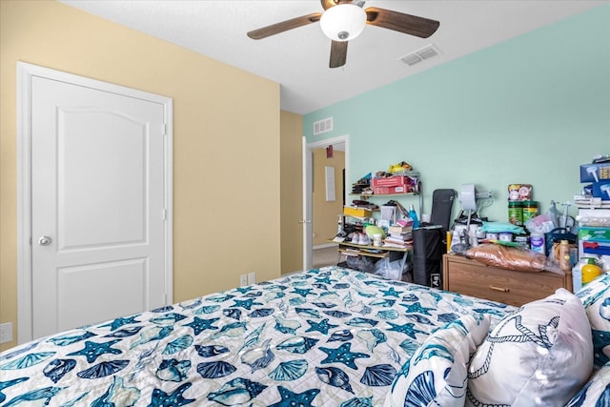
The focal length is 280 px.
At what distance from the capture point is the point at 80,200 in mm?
2113

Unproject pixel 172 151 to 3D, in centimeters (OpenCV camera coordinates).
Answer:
(-123, -49, 255)

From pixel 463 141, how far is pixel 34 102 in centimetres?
361

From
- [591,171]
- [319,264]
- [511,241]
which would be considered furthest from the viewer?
[319,264]

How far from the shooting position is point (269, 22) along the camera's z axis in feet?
7.29

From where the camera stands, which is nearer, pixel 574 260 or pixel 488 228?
pixel 574 260

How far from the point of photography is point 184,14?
7.03 ft

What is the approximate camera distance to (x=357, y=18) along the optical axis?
1492 millimetres

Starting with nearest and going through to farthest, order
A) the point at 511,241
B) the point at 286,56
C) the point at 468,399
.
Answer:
the point at 468,399 → the point at 511,241 → the point at 286,56

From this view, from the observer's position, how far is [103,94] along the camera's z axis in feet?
7.25

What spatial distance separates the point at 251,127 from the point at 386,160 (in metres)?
1.68

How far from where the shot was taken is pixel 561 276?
1.89 m

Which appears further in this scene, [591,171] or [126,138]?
[126,138]

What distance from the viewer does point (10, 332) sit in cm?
187

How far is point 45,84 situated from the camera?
1.98 meters

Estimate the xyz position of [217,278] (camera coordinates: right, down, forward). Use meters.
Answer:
(-0.90, 0.78, 2.83)

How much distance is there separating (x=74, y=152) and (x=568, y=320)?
284 cm

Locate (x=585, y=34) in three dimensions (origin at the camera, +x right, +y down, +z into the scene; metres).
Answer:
(2.16, -1.30, 2.12)

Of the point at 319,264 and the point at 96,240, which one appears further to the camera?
the point at 319,264

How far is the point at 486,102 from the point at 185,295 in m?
3.41

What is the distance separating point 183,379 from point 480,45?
10.9 ft

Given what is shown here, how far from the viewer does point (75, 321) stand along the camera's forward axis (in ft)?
6.87

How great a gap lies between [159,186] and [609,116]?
11.9 ft
